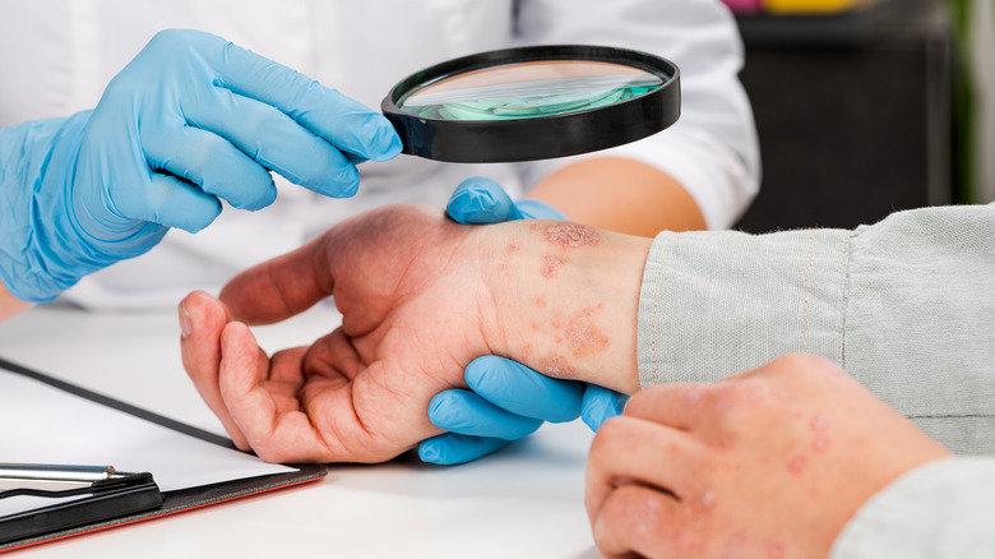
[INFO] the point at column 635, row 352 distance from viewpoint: 46.7 cm
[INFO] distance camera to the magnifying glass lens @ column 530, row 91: 48.4 cm
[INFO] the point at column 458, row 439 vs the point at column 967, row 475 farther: the point at column 458, row 439
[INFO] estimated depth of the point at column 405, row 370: 47.8 cm
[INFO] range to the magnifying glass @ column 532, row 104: 46.5 cm
